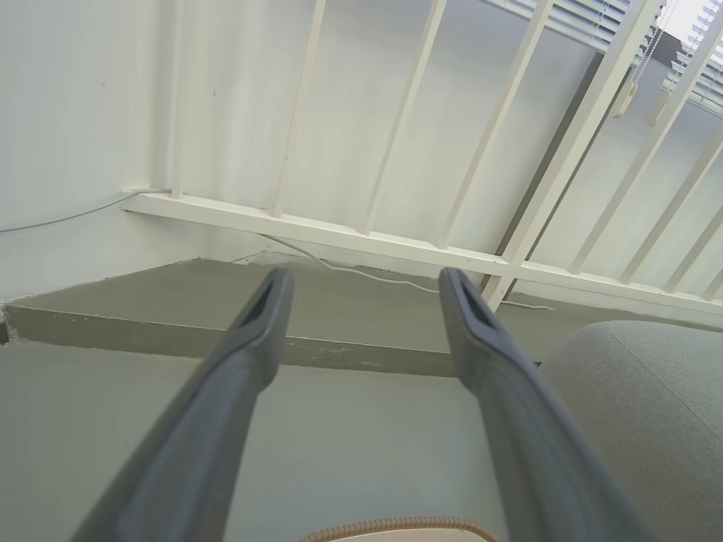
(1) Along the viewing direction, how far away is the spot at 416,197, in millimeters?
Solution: Around 1012 mm.
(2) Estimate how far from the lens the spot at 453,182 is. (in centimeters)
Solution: Maybe 100.7 cm.
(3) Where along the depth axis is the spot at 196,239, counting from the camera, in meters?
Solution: Approximately 0.821 m.
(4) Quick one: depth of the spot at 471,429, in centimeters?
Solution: About 73.5 cm from the camera.
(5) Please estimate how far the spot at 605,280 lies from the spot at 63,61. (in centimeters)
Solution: Roughly 120.9 cm in a straight line.
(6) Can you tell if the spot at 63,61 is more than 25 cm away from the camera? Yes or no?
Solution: yes
